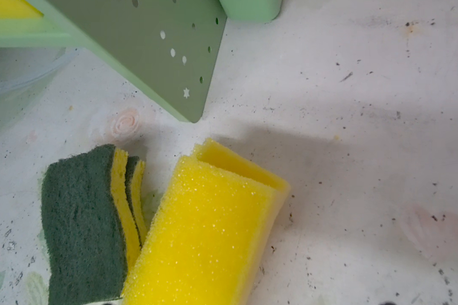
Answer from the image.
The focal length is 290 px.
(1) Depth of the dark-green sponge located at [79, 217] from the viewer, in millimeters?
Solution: 224
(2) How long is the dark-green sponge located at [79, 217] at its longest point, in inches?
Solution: 4.3
